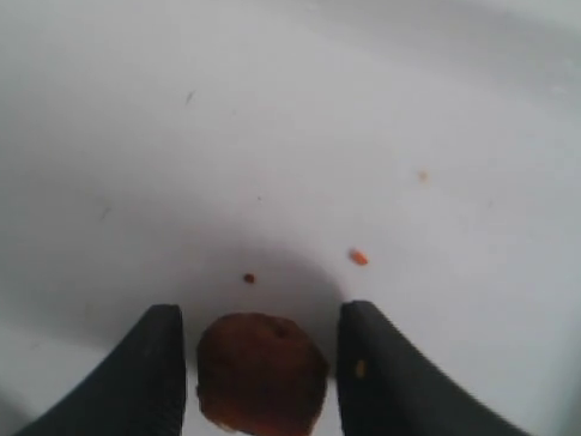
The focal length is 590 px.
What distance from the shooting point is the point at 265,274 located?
0.424 ft

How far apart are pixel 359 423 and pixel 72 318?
0.229 ft

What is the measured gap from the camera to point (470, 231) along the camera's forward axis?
12.4 centimetres

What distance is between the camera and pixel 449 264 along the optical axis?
125 mm

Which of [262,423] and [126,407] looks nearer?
[126,407]

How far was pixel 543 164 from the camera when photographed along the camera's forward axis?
121 mm

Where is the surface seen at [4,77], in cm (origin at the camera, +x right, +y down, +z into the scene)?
(-6.5, -3.2, 13.0)

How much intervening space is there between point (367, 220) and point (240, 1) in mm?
53

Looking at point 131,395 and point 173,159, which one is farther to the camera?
point 173,159

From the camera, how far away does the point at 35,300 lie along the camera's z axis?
0.445 feet

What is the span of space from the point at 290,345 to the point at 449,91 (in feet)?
0.196

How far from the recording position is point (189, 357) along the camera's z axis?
0.133m

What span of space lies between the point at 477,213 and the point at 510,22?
3.8 centimetres

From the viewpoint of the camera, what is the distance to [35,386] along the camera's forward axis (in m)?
0.138

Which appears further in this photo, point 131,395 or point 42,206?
point 42,206

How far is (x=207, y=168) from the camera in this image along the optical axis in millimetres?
128

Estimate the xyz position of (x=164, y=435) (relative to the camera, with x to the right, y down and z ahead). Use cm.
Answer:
(-2.1, 3.6, 10.1)

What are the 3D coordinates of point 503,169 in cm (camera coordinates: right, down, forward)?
(4.3, -1.0, 12.2)

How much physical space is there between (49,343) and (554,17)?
12.7 centimetres

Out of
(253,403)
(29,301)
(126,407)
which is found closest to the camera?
(126,407)

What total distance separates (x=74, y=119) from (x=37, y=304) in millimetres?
44

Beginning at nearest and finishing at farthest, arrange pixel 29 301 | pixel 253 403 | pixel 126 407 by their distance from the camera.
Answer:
pixel 126 407 → pixel 253 403 → pixel 29 301

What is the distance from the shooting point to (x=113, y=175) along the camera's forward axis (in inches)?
5.12
